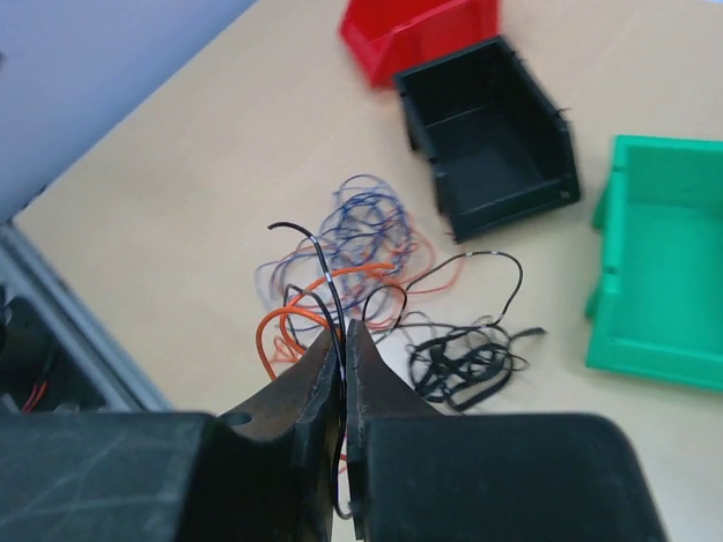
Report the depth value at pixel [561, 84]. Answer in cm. 50.1
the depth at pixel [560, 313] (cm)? 38.7
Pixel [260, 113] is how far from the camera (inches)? 23.4
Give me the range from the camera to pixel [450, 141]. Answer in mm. 497
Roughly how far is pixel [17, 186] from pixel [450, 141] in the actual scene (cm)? 60.1
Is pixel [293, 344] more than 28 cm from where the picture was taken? yes
